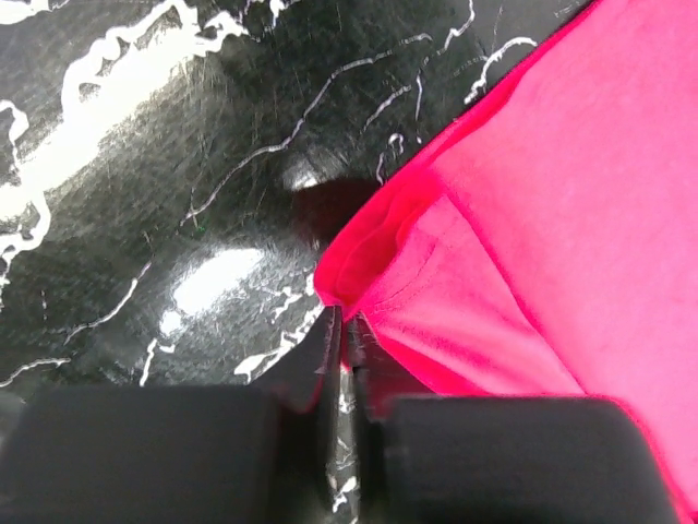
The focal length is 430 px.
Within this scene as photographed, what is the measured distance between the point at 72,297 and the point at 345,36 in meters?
0.159

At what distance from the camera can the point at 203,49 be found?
159 millimetres

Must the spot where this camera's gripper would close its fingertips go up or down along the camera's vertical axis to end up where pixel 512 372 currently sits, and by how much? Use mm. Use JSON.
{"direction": "down", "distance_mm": 43}

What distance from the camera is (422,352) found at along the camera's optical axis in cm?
22.1

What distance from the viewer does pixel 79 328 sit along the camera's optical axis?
0.188 m

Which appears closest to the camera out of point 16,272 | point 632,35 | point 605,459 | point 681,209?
point 605,459

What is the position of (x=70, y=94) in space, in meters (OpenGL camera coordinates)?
(-0.103, 0.063, -0.154)

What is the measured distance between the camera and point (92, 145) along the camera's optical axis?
0.162 metres

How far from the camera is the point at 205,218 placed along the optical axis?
183 mm

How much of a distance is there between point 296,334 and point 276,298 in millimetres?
23

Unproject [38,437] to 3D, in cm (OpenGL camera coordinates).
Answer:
(-2.4, -1.3, -3.2)

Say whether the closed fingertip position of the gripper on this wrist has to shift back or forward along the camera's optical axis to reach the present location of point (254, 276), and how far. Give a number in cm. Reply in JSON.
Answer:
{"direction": "forward", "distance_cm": 5.0}

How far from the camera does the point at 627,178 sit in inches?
8.91

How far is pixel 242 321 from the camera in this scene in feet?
0.677

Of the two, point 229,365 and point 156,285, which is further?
point 229,365

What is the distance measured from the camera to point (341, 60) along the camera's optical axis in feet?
0.564

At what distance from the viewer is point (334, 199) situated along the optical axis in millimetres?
194

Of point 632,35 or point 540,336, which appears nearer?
point 632,35

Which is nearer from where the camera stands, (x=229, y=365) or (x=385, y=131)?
(x=385, y=131)

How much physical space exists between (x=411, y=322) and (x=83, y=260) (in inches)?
5.96

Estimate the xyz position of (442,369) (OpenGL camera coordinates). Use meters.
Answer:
(0.049, -0.056, -0.229)

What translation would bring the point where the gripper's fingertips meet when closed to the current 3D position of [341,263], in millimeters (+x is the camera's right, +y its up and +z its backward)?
(-2, 20, -43)

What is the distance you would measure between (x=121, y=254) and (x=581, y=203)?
227mm

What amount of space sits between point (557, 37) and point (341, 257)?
5.45 inches

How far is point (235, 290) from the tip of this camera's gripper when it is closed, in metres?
0.073

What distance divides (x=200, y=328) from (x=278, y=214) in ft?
0.220

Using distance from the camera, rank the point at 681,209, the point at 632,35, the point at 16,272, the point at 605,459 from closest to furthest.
the point at 605,459 < the point at 16,272 < the point at 632,35 < the point at 681,209
